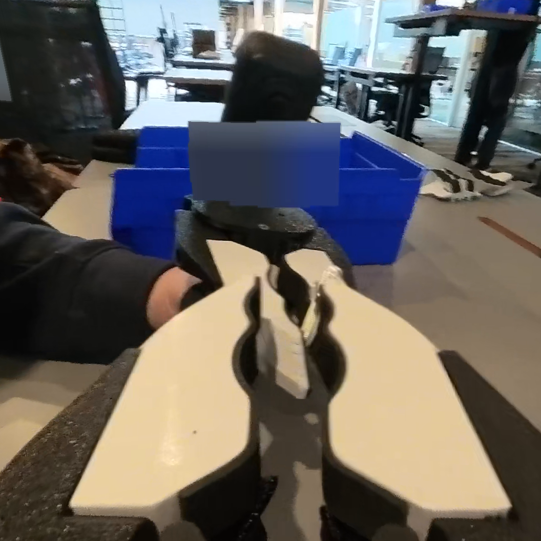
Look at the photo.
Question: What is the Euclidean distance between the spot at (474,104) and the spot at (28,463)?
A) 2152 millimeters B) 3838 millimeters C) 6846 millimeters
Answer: B

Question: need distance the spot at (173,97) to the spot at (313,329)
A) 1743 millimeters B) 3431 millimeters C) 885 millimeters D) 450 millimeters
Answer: B

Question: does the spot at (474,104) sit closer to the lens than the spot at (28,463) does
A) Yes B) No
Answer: B

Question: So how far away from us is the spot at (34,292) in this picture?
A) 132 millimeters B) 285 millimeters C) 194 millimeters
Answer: B

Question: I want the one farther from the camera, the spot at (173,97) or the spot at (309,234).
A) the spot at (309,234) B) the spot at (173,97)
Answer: B

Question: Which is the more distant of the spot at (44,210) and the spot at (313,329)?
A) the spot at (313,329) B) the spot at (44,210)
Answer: B

